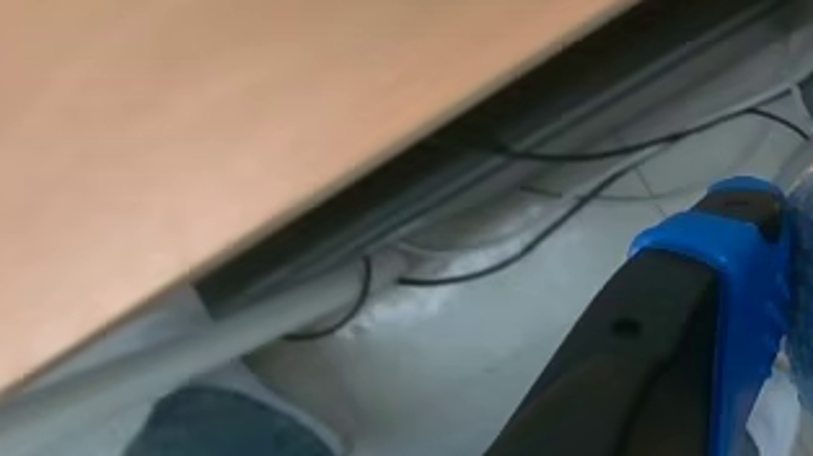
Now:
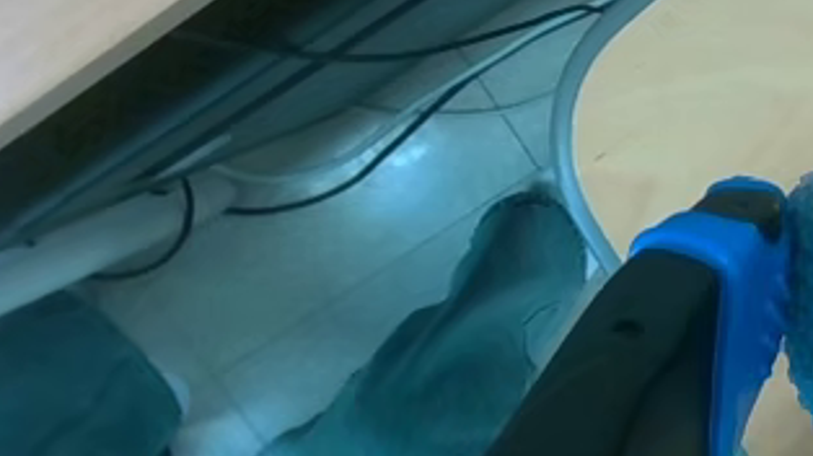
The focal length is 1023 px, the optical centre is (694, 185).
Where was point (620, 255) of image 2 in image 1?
hidden
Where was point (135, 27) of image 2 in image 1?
[399, 135]
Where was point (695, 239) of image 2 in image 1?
on the gripper
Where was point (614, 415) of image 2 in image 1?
on the gripper
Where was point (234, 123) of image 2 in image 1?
[434, 207]
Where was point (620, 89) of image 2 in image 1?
out of view
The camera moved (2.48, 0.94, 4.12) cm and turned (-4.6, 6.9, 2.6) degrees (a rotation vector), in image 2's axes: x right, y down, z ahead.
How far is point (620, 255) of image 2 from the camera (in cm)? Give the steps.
In image 1: hidden, so can't triangulate
Depth ≈ 35.0 cm
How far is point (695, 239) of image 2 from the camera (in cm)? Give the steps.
In image 1: it moves with the camera, so can't triangulate
Depth ≈ 10.9 cm
